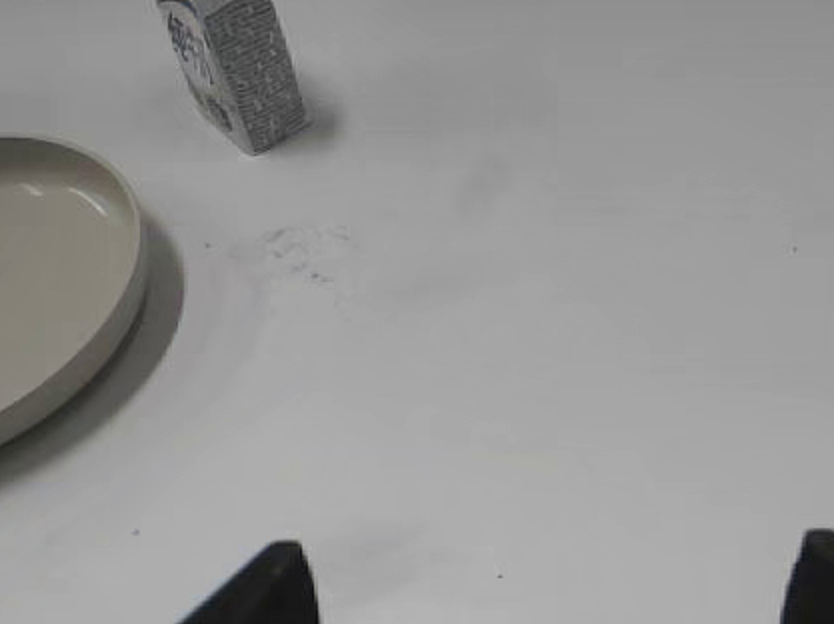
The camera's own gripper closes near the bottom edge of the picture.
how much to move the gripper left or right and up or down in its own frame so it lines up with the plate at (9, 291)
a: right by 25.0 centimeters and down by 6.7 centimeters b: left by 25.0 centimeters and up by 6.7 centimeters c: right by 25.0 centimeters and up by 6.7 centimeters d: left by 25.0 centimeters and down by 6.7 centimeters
d
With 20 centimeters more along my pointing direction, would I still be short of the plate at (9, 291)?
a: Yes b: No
a
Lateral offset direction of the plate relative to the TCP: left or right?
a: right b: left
b
